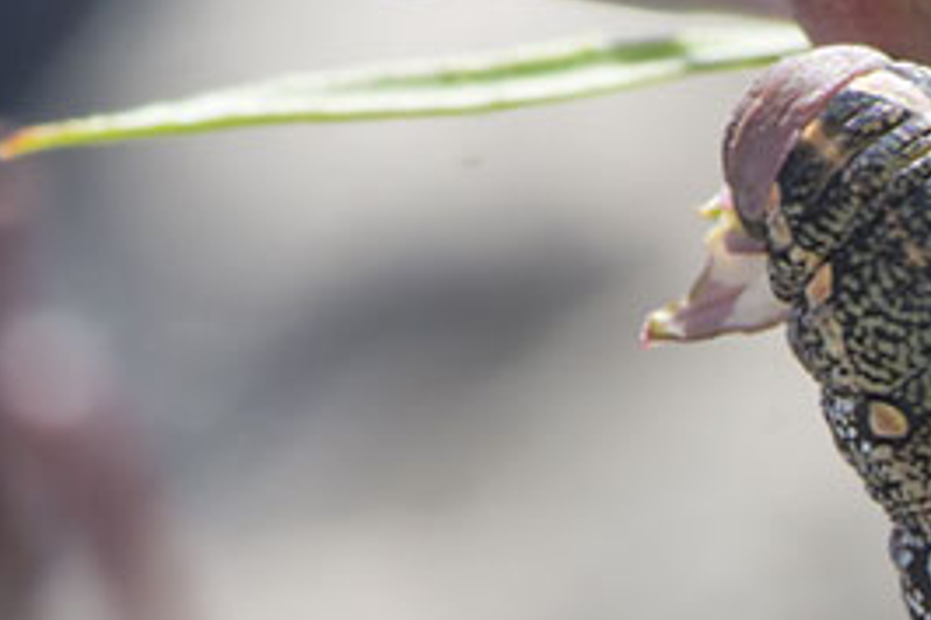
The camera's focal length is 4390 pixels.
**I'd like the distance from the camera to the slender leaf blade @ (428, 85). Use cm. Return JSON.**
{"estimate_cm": 13.8}

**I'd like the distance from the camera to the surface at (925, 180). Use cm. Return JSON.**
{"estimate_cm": 11.7}

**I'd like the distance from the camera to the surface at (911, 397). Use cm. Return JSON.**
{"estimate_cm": 11.9}

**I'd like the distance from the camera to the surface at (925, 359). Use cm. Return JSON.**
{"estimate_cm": 11.8}

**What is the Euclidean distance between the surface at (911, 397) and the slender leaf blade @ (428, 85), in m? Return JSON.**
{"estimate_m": 0.028}

